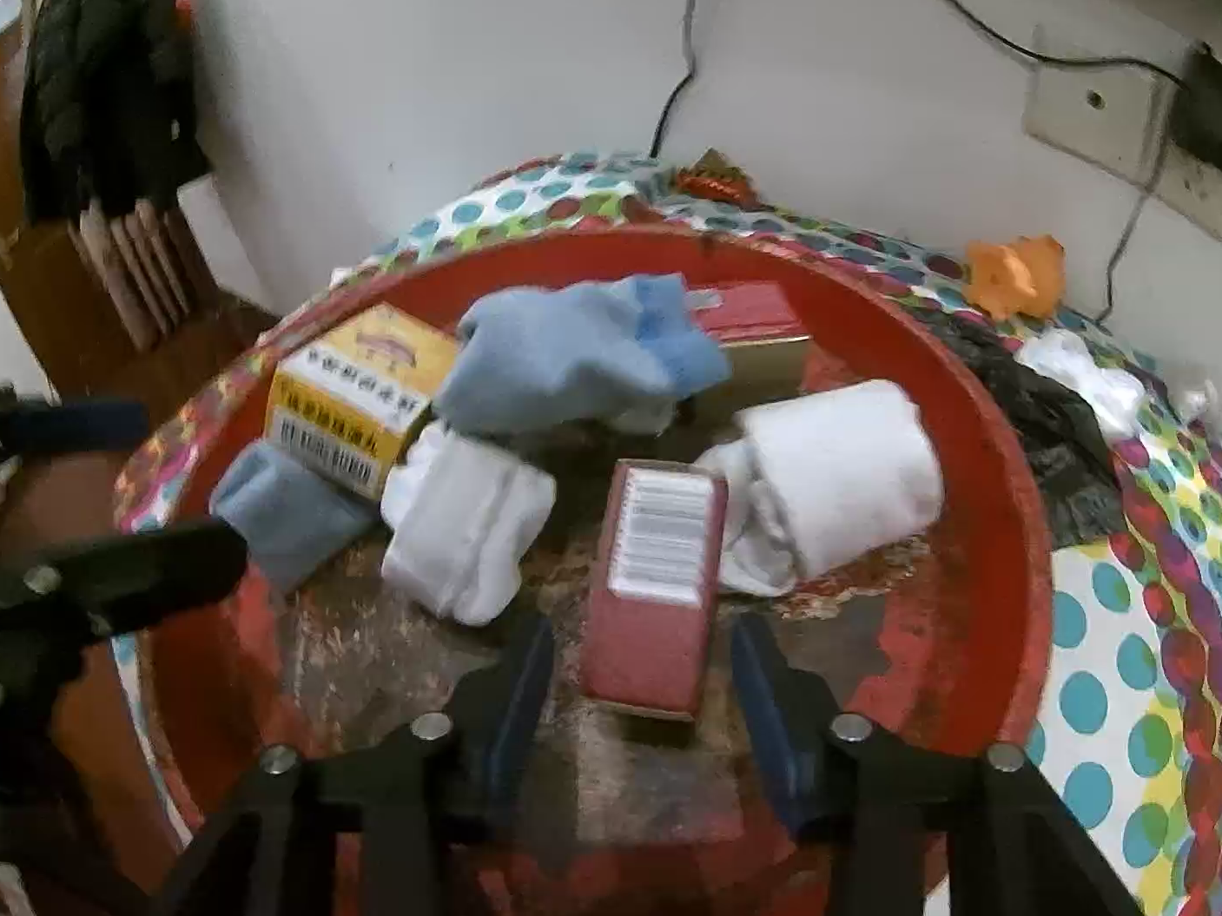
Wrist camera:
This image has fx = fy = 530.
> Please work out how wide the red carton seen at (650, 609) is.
Around 0.03m
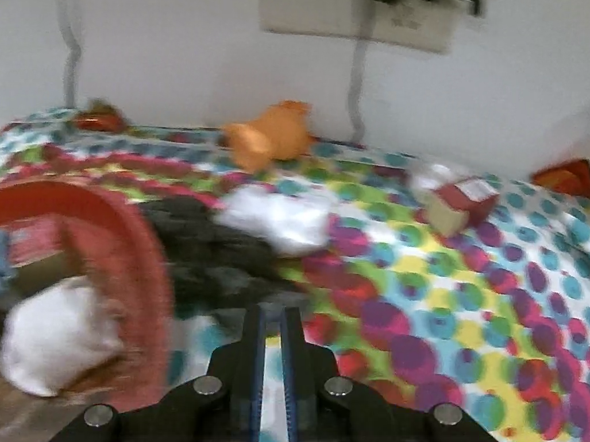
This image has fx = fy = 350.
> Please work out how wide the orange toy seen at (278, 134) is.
Around 0.05m
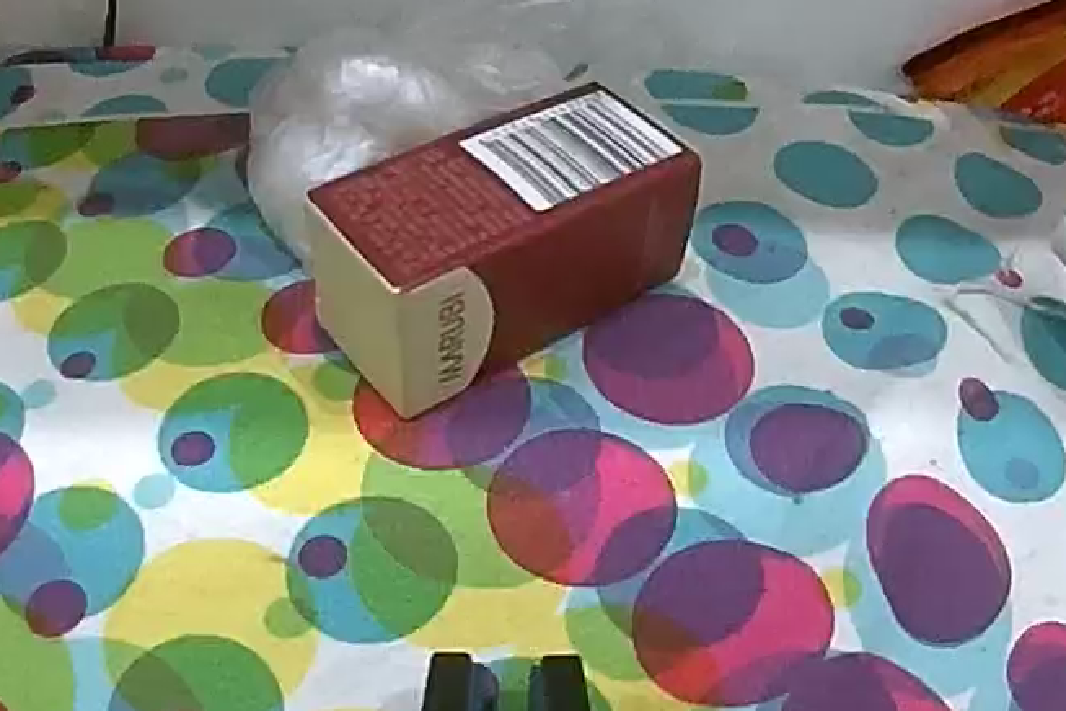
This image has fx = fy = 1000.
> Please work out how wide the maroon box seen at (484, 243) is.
Around 0.04m
